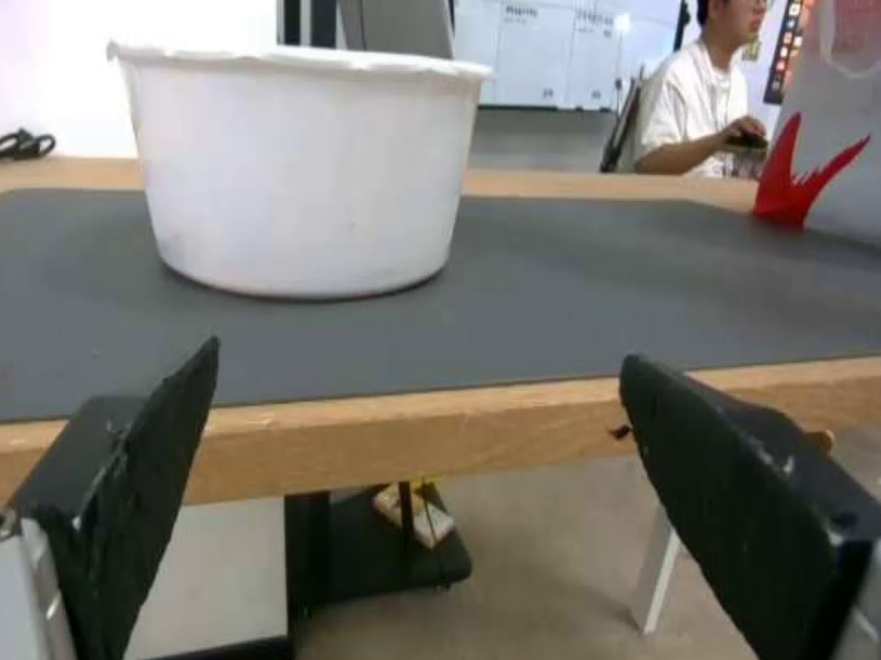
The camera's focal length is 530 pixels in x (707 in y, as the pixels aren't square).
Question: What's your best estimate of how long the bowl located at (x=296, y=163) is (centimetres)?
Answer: 18.4 cm

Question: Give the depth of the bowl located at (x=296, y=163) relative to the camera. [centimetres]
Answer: 25.7 cm

